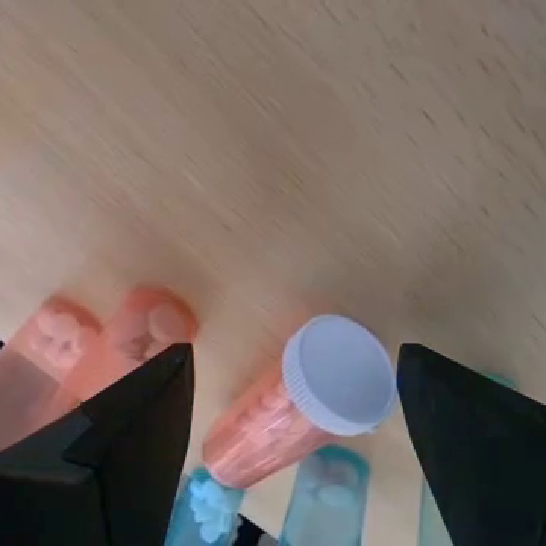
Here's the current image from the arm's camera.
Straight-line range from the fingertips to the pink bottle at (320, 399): 0.017 m.
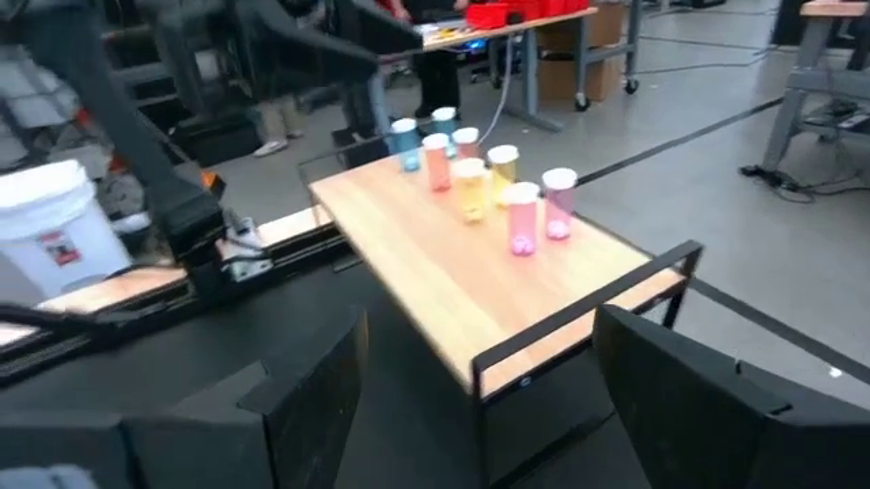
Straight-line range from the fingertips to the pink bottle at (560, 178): 0.300 m.
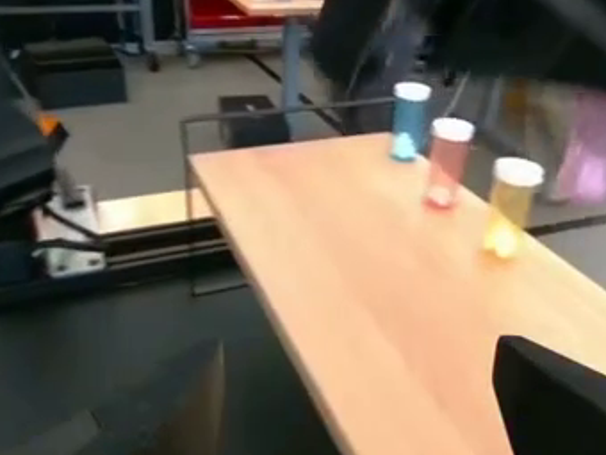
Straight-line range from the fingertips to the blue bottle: 0.413 m.
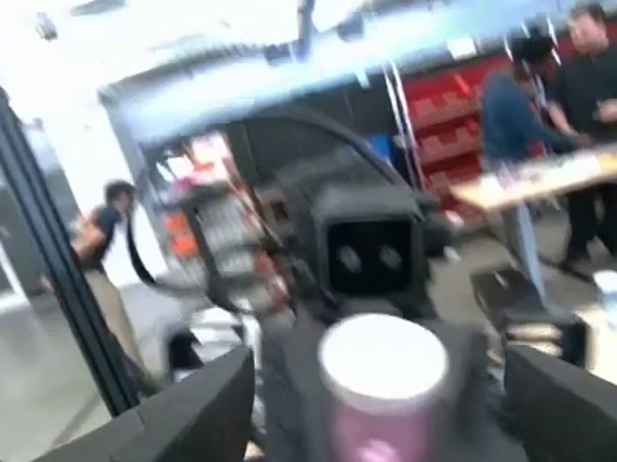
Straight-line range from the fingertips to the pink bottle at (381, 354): 0.009 m.
